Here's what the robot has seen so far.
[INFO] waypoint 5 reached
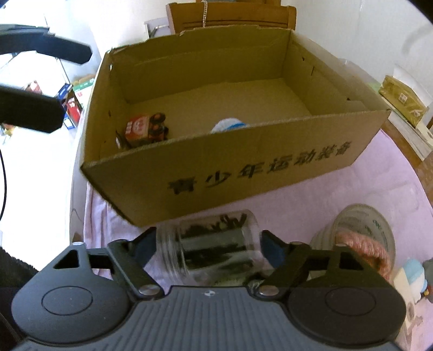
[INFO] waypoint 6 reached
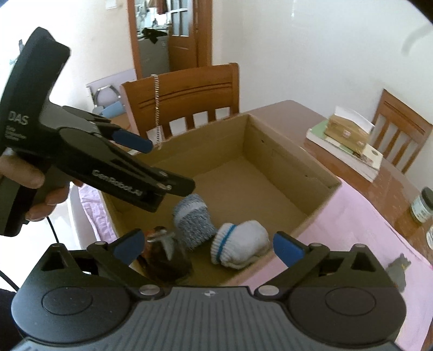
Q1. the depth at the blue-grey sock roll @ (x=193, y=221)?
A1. About 28.6 centimetres from the camera.

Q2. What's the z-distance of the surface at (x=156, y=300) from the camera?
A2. Roughly 5.1 centimetres from the viewpoint.

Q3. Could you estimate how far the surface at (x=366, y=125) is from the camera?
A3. The surface at (x=366, y=125) sits about 42.2 centimetres away.

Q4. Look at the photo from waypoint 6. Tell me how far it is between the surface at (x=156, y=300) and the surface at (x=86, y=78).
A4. ~175.3 centimetres

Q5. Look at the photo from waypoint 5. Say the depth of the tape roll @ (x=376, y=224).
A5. I'd say 14.3 centimetres.

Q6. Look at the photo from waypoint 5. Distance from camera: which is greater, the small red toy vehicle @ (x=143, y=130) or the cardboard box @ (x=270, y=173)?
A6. The small red toy vehicle is the farther one.

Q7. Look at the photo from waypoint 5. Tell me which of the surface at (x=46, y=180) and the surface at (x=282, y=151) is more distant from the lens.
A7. My answer is the surface at (x=46, y=180).

